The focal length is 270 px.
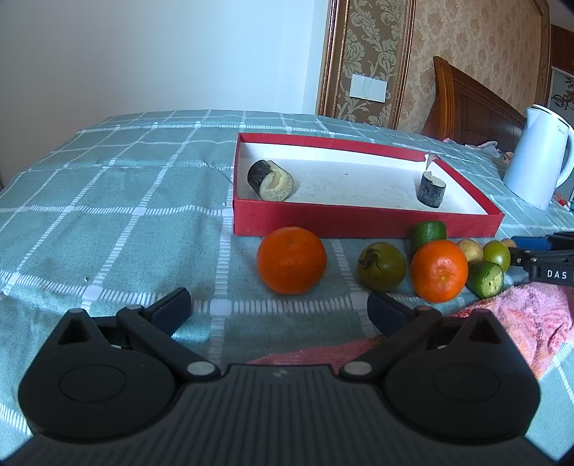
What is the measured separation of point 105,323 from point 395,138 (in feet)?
2.18

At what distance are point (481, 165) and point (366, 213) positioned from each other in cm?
63.4

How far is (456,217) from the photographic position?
8.72 inches

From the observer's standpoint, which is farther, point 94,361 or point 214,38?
point 214,38

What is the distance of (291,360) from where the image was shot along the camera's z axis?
4.58 inches

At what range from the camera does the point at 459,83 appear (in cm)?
96.8

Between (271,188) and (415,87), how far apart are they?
3.779 feet

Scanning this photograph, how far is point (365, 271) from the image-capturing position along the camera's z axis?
168 mm

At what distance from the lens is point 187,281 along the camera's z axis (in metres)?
0.17

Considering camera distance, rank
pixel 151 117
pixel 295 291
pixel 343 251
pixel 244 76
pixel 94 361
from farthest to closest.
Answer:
pixel 244 76 > pixel 151 117 > pixel 343 251 > pixel 295 291 > pixel 94 361

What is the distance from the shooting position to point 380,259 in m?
0.16

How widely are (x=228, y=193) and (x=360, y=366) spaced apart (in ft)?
0.76

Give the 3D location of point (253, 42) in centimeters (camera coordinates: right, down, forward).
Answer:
(-8.6, -60.6, 72.4)

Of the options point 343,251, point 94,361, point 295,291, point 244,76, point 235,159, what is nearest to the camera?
point 94,361

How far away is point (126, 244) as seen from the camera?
188mm

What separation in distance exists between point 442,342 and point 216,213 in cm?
20.3

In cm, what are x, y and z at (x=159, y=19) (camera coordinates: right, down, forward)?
(-37.1, -64.0, 57.3)

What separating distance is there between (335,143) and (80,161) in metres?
0.38

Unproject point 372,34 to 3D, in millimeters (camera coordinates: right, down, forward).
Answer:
(339, -700, 744)

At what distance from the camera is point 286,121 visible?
0.57m

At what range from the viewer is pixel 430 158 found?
387 mm

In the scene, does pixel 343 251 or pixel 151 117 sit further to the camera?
pixel 151 117

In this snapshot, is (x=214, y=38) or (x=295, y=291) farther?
(x=214, y=38)
